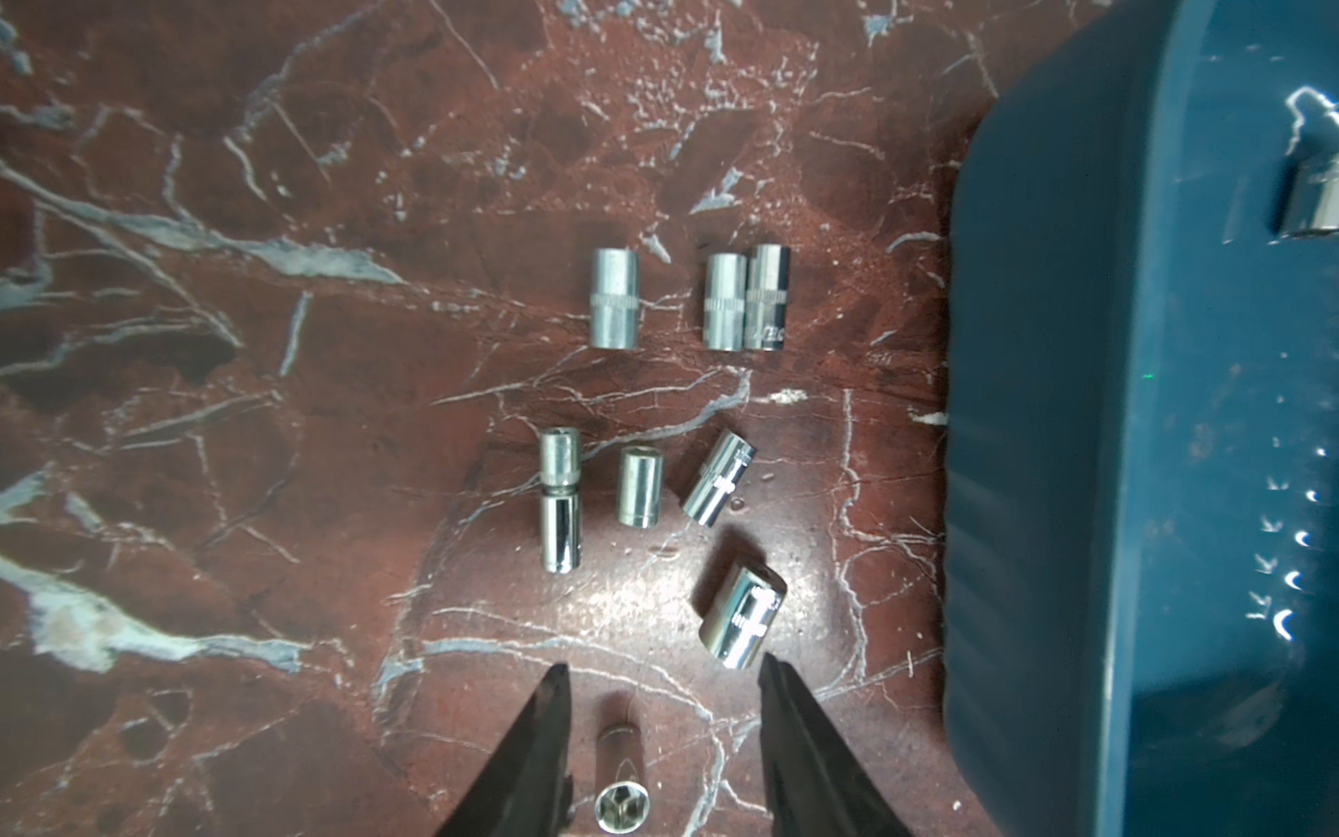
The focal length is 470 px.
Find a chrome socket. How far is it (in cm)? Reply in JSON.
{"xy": [732, 455], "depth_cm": 13.0}
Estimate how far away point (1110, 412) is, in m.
0.083
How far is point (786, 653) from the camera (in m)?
0.154
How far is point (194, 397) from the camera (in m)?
0.121
